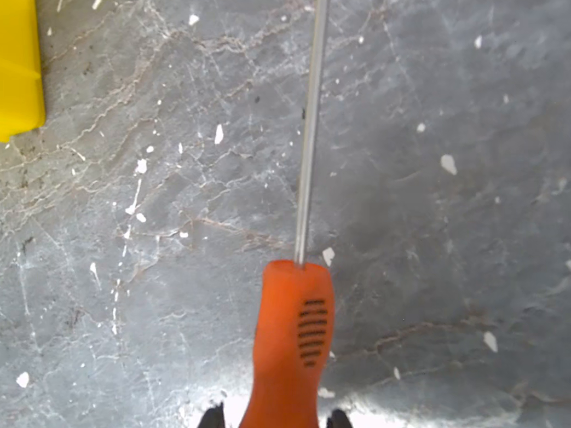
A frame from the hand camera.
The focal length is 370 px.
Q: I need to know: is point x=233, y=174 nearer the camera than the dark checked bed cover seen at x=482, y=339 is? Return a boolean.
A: not found
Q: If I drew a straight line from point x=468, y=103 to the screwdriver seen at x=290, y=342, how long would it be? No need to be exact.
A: 95mm
